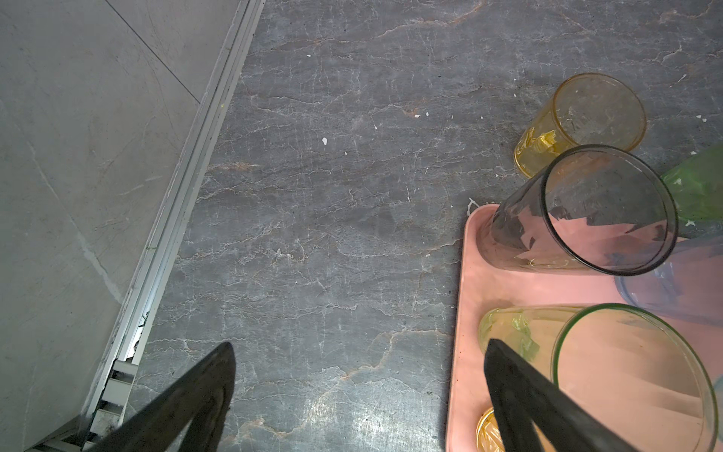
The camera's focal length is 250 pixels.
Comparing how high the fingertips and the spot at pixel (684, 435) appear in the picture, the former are higher.
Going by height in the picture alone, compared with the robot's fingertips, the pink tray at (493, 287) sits higher.
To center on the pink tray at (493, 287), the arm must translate right.
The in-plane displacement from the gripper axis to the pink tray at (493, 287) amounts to 15.2 centimetres right and 10.9 centimetres down.
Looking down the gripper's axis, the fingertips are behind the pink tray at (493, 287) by 15.7 centimetres.
